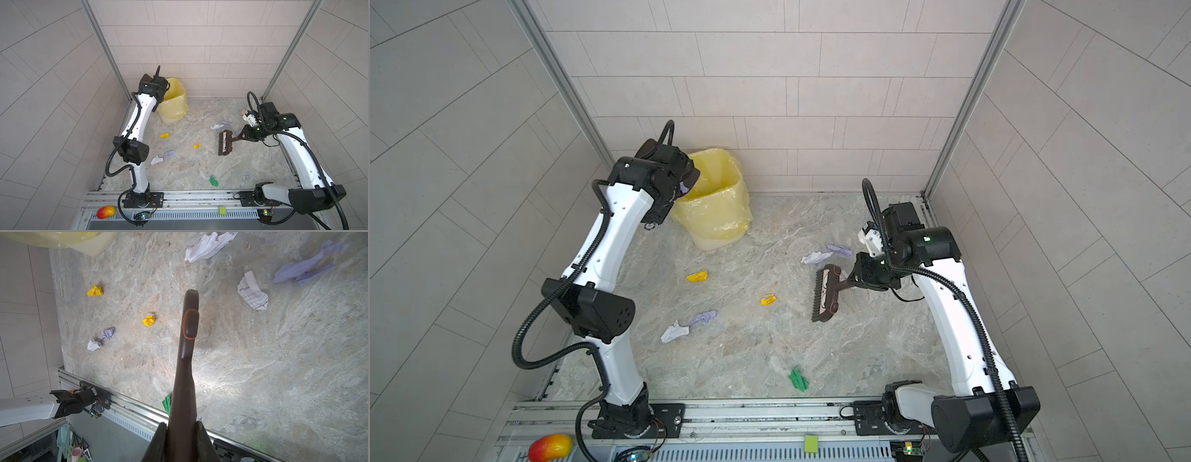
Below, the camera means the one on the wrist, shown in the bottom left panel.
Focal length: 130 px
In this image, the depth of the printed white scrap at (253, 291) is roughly 0.248 metres.
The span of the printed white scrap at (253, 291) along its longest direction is 0.073 metres.
